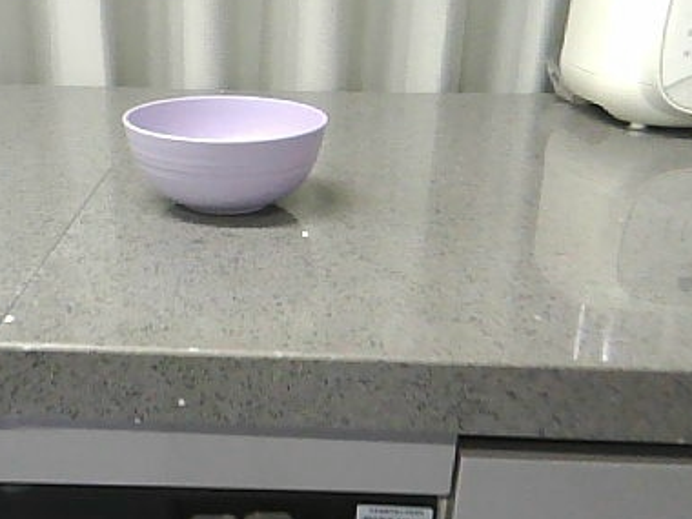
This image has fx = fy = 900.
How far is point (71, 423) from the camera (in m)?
0.44
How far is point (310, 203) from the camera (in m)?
0.61
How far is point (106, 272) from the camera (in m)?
0.49
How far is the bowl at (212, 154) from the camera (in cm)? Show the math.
True size ≈ 11.2 cm
Opposite edges: (133, 154), (315, 154)
Apparent size = 315 − 133 = 182 px
Depth = focal length × true size ÷ apparent size = 900 × 11.2 ÷ 182 = 55.4 cm
